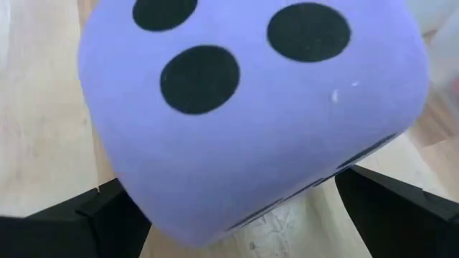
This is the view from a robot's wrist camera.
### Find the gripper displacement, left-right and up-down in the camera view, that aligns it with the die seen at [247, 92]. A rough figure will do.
Slide 1 cm left and 5 cm up.

